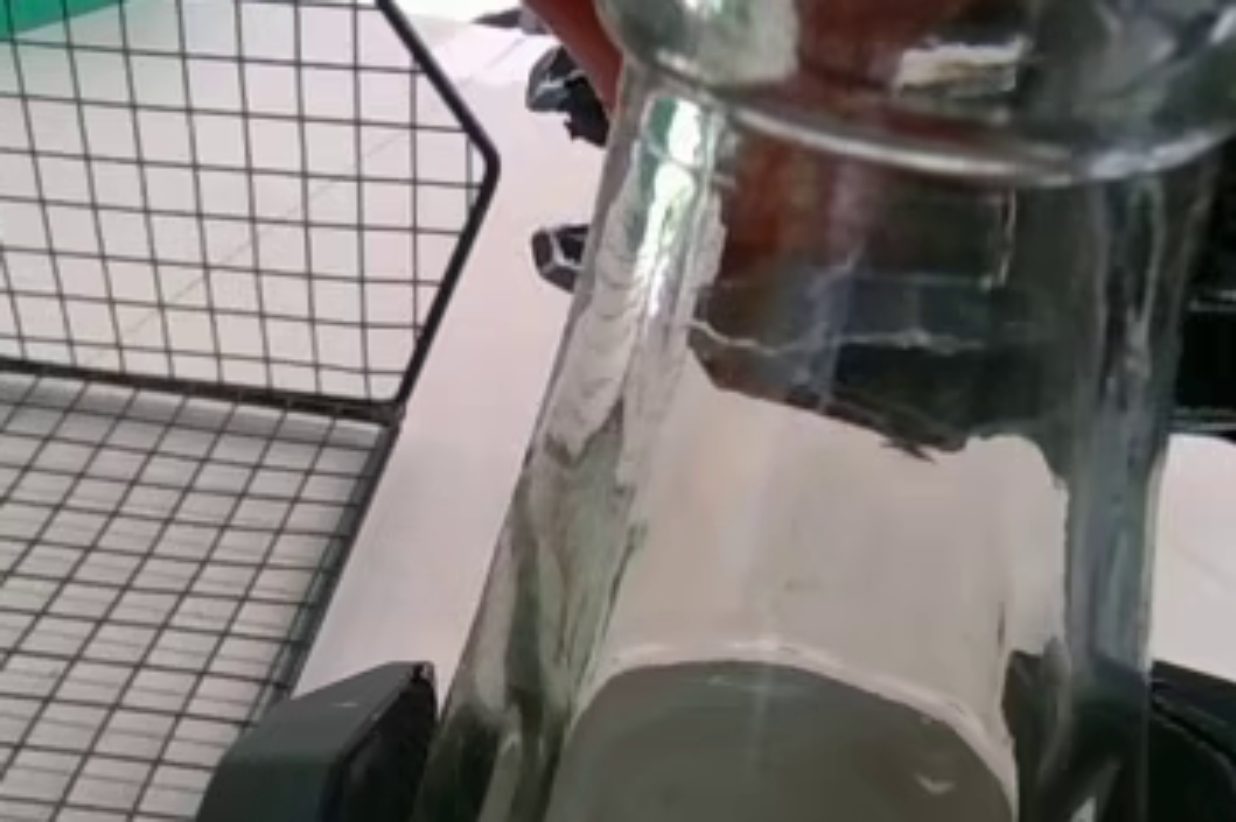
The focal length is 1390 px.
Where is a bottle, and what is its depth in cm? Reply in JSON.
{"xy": [884, 113], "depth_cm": 6.4}
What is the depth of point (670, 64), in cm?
6.8
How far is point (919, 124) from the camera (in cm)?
6.4
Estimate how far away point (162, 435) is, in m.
0.336
